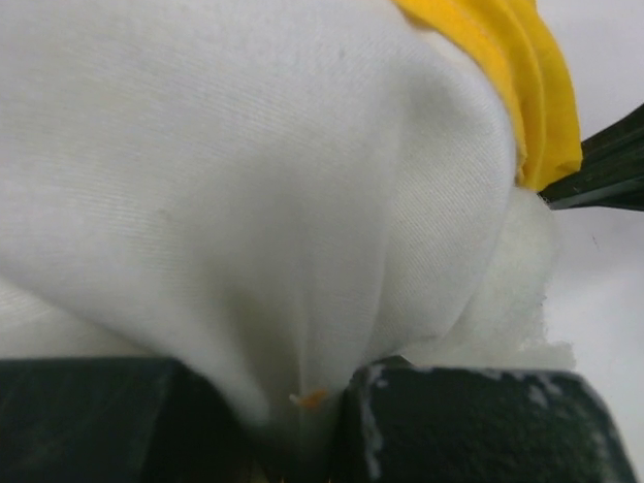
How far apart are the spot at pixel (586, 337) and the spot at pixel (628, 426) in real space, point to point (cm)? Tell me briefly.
Close to 6.8 cm.
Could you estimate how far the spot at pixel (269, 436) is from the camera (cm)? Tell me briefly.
Maybe 5.9 cm.
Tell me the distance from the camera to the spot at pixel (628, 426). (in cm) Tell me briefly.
29.2 cm, roughly.
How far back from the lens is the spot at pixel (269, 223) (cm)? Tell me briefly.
Looks like 6.8 cm.
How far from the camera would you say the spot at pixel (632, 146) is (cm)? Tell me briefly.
It's about 14.9 cm away.
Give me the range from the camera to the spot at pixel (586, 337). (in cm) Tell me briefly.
Around 30.4 cm.
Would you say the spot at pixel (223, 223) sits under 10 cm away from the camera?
yes
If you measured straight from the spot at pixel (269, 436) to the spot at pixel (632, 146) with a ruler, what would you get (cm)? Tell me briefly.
About 16.7 cm.
